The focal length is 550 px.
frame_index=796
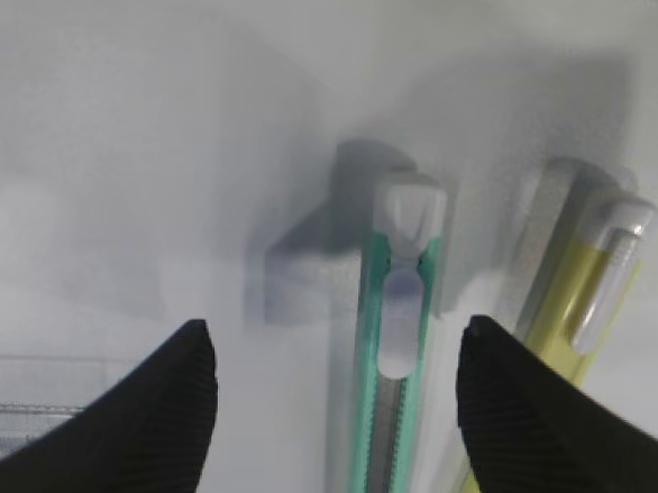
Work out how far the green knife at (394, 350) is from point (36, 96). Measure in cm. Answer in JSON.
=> {"estimate_cm": 9.6}
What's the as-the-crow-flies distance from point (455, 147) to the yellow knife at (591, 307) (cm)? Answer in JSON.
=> {"estimate_cm": 4.7}
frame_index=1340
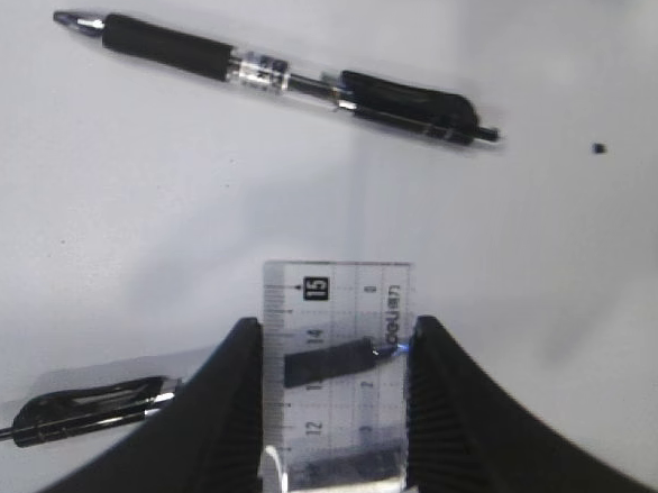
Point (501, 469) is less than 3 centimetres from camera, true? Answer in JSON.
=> {"estimate": false}
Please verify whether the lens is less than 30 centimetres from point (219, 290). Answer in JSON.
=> {"estimate": true}
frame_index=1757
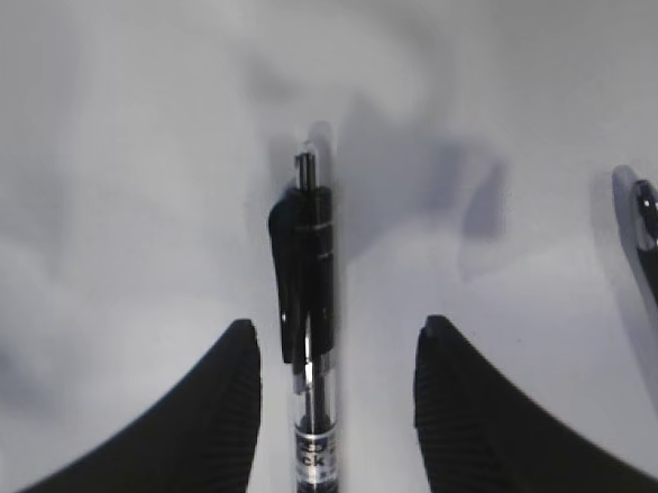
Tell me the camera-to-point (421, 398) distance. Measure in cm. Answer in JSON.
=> {"estimate_cm": 11.2}
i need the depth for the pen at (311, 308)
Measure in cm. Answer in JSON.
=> {"estimate_cm": 14.0}
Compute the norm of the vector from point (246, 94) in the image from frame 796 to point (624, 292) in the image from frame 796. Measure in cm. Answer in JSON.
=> {"estimate_cm": 9.5}
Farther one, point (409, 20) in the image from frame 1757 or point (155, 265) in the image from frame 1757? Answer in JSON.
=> {"estimate": "point (155, 265) in the image from frame 1757"}
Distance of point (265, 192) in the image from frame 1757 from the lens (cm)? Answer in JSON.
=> {"estimate_cm": 14.1}
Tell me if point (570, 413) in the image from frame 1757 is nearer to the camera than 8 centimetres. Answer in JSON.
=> {"estimate": false}
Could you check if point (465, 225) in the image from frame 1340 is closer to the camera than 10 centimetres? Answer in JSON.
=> {"estimate": false}
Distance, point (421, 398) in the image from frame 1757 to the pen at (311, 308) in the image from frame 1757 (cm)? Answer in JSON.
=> {"estimate_cm": 3.9}
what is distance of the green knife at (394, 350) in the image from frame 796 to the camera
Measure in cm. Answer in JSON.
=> {"estimate_cm": 12.8}
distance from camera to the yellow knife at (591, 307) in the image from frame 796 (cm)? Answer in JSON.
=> {"estimate_cm": 12.5}
